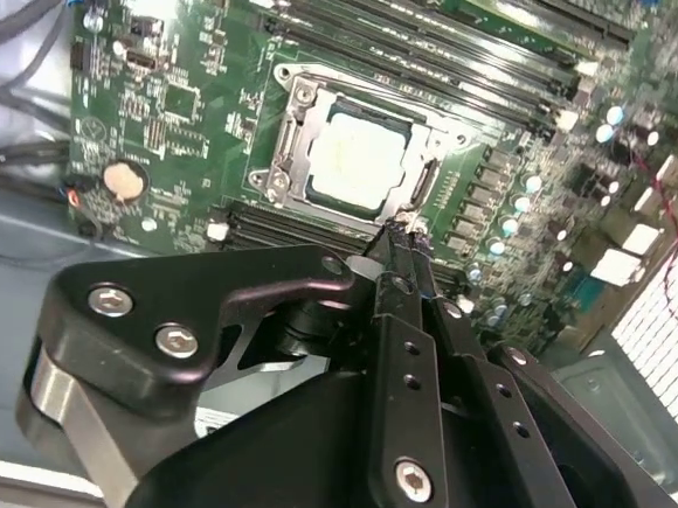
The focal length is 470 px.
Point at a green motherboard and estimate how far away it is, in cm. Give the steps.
Position in the image: (240, 123)
Endpoints: (70, 175), (644, 175)
Size in the image = 644 - 70 = 574 px
Real size ≈ 30.3 cm
Distance = focal length * real size / size in the image = 470 * 30.3 / 574 = 24.8 cm
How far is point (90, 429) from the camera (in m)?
0.066
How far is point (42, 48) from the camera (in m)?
0.227
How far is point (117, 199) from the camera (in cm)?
25.3
